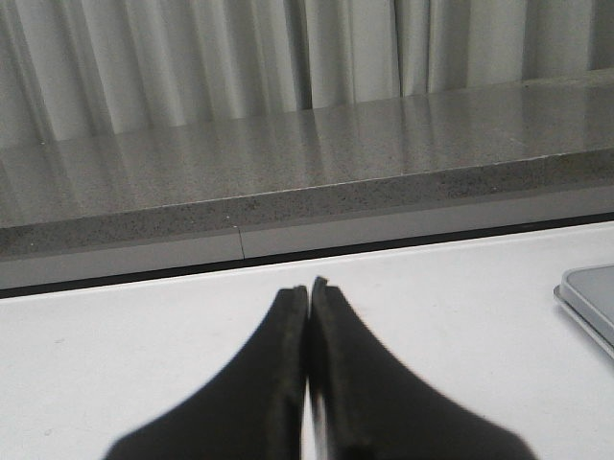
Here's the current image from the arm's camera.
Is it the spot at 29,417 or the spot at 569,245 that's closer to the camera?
spot at 29,417
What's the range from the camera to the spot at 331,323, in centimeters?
9.5
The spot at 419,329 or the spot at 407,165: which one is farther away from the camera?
spot at 407,165
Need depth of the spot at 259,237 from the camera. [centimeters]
59.0
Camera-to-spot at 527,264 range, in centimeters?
52.1
